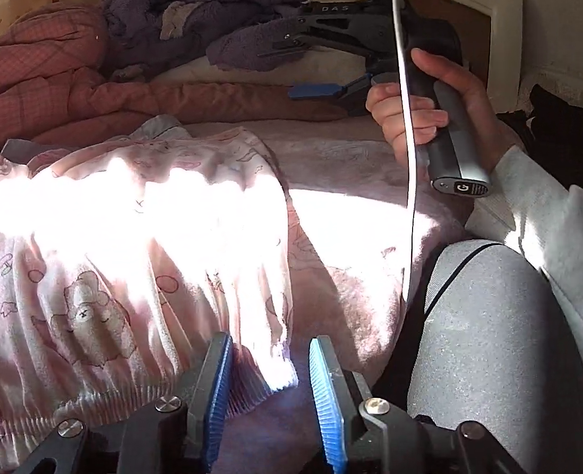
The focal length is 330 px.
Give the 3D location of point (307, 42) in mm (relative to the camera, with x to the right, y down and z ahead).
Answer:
(16, -165, 242)

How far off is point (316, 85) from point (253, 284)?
0.831ft

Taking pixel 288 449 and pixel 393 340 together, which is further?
pixel 393 340

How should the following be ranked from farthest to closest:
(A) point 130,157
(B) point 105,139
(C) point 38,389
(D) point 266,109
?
1. (D) point 266,109
2. (B) point 105,139
3. (A) point 130,157
4. (C) point 38,389

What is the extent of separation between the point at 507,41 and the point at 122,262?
111.6 cm

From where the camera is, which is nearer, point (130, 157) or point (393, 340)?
point (393, 340)

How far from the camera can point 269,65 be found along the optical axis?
0.483m

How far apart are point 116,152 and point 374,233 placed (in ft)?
0.802

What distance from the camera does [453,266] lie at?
0.182 m

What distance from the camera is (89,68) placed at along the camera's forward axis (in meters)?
0.476

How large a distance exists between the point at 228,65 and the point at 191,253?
47.1 cm

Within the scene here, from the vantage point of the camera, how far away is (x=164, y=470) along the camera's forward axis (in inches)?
1.94

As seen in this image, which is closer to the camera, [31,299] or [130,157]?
[31,299]

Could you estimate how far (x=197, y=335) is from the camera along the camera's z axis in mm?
117

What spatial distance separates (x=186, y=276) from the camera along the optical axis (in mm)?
132

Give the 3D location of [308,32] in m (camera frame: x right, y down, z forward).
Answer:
(0.017, -0.170, 0.232)

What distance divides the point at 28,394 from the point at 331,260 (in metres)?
0.152

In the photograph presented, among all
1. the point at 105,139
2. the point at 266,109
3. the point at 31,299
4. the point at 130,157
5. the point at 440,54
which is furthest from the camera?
the point at 266,109

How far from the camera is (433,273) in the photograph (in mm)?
188

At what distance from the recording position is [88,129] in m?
0.429

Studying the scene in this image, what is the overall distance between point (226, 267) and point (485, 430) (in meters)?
0.115

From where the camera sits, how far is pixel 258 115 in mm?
521

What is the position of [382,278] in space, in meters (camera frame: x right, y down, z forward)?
(0.049, 0.022, 0.170)
